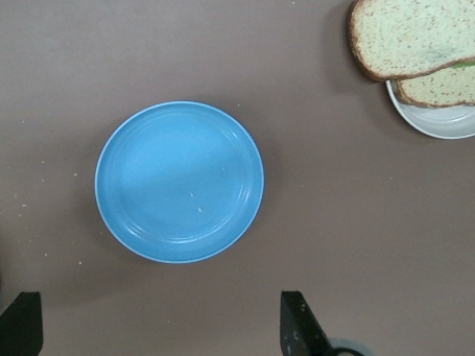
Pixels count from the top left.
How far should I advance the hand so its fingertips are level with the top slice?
29.5 centimetres
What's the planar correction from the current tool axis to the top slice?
27.4 centimetres to the right and 17.5 centimetres up
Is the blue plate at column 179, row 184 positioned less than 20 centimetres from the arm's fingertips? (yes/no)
no
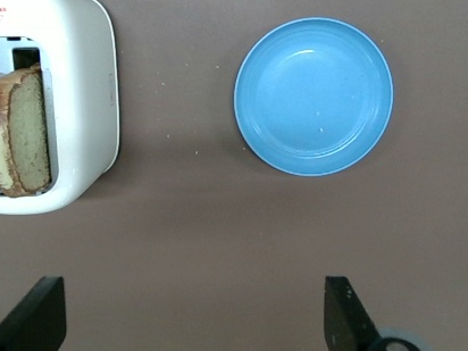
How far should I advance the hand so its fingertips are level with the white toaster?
24.1 centimetres
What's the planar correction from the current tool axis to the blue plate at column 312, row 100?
12.3 centimetres to the right and 5.1 centimetres up
